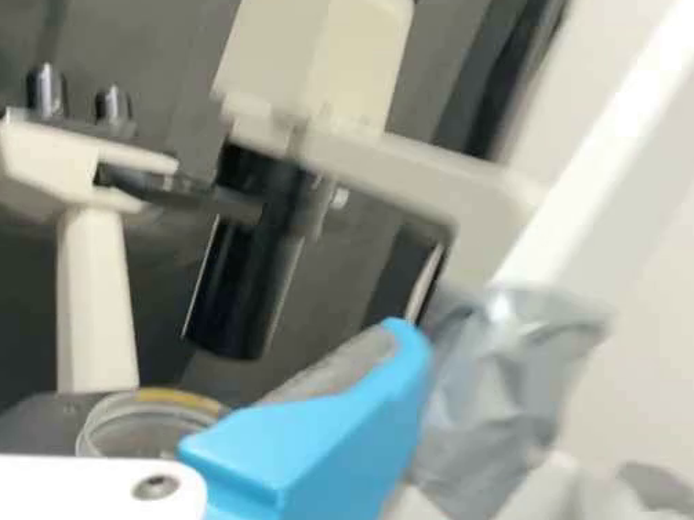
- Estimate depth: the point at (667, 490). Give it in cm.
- It's 26.6 cm away.
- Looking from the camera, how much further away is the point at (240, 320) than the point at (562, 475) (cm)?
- My estimate is 7.8 cm.
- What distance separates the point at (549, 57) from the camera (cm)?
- I'd say 99.1 cm.
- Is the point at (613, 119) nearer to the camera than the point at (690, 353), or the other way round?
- The point at (613, 119) is closest.
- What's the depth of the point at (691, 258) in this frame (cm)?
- Somewhere near 75.0 cm.
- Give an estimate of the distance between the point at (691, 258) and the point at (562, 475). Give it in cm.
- My estimate is 64.0 cm.
